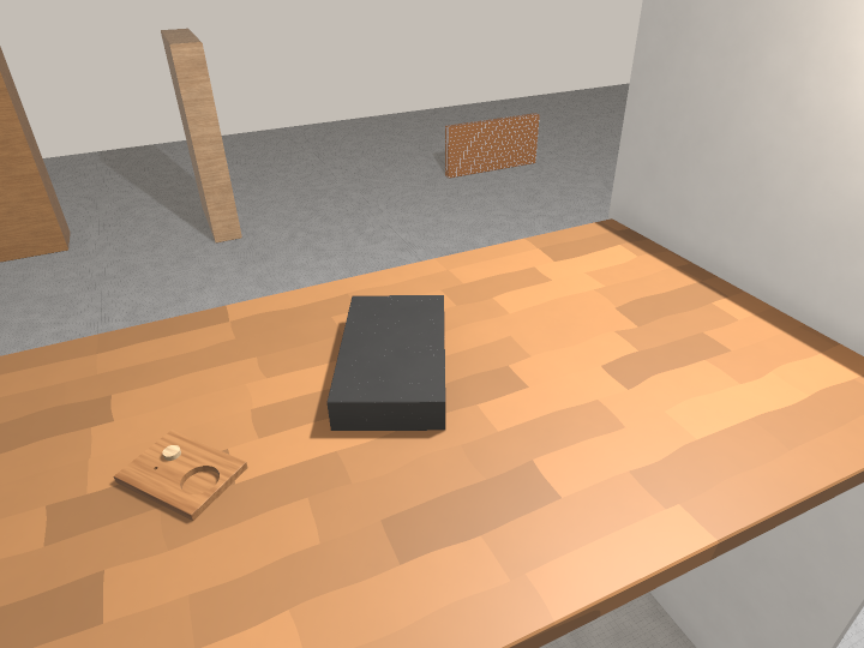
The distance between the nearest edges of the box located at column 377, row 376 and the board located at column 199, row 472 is 10 centimetres.
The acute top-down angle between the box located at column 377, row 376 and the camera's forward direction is 1 deg.
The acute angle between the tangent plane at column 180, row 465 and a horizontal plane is 1 deg.
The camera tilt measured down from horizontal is 33 deg.
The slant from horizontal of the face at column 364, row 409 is 90 deg.
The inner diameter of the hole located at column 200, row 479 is 4 centimetres.
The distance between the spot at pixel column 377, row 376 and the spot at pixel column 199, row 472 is 23 centimetres.
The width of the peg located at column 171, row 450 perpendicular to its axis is 2 centimetres.
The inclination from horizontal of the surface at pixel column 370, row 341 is 0 deg.
